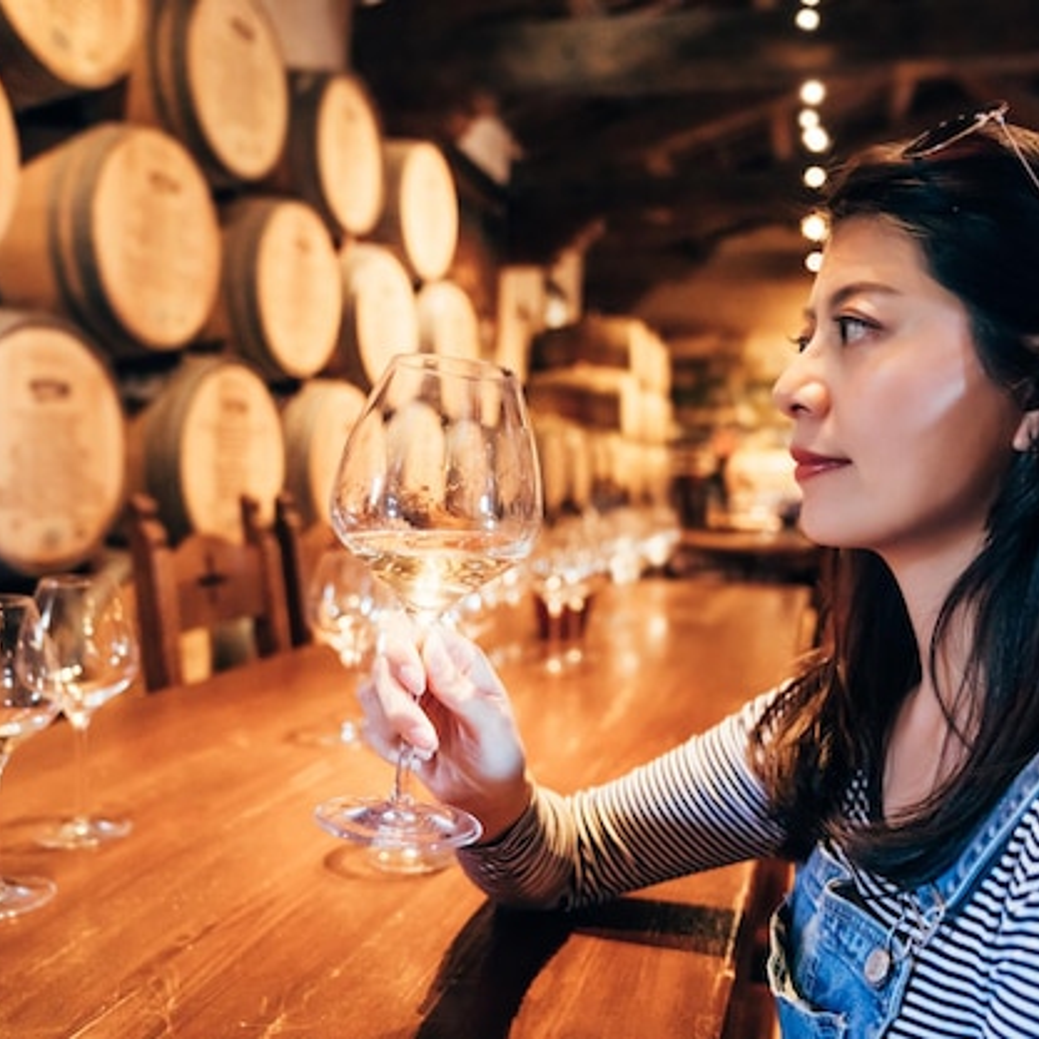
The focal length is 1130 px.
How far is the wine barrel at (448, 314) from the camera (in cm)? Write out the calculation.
Endpoints: (447, 279), (447, 356)
Physical span ≈ 32.9 cm
Span in pixels = 356 - 279 = 77 px
Depth = focal length * physical span / span in pixels = 1130 * 32.9 / 77 = 482.8 cm
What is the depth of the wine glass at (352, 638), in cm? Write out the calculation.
Endpoints: (347, 551), (342, 745)
Physical span ≈ 28.1 cm
Span in pixels = sqrt((347 - 342)^2 + (745 - 551)^2) = 194 px
Depth = focal length * physical span / span in pixels = 1130 * 28.1 / 194 = 163.7 cm
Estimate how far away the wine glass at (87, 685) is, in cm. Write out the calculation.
Endpoints: (87, 576), (88, 849)
Physical span ≈ 28.9 cm
Span in pixels = sqrt((88 - 87)^2 + (849 - 576)^2) = 273 px
Depth = focal length * physical span / span in pixels = 1130 * 28.9 / 273 = 119.6 cm
